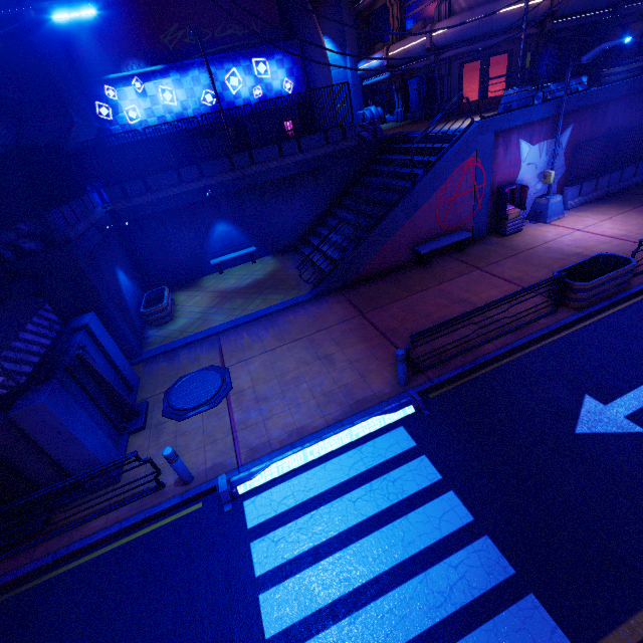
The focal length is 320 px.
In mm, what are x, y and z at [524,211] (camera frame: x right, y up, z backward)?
(9586, 5184, -15148)

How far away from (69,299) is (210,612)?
9.53 m

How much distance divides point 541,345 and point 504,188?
8061mm

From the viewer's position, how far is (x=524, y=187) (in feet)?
44.3

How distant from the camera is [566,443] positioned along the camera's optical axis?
20.6ft

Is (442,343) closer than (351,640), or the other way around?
(351,640)

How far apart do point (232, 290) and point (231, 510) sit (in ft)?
33.7

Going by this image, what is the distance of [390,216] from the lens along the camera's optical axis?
12469mm

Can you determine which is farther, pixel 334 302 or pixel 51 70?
pixel 51 70

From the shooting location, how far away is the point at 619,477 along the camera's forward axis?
5.61m

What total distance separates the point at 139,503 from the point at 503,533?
23.2 ft

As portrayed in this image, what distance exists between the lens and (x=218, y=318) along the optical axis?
1297cm

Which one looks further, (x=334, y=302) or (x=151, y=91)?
(x=151, y=91)

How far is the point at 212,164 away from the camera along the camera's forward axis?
15.2m

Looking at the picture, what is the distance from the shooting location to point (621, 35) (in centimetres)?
1972

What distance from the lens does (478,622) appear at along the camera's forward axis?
4.48 metres

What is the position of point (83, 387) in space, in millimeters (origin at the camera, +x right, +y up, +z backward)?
(-5632, -1560, -7621)

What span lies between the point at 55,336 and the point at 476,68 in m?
24.6

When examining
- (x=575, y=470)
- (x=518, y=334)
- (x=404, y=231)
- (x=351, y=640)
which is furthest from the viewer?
(x=404, y=231)

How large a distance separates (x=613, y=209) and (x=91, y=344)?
68.1ft

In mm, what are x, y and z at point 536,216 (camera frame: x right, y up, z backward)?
(9799, 4796, -14688)

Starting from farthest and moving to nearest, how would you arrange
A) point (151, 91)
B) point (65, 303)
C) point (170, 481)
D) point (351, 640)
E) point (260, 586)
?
point (151, 91), point (65, 303), point (170, 481), point (260, 586), point (351, 640)

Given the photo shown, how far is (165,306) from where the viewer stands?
43.8ft
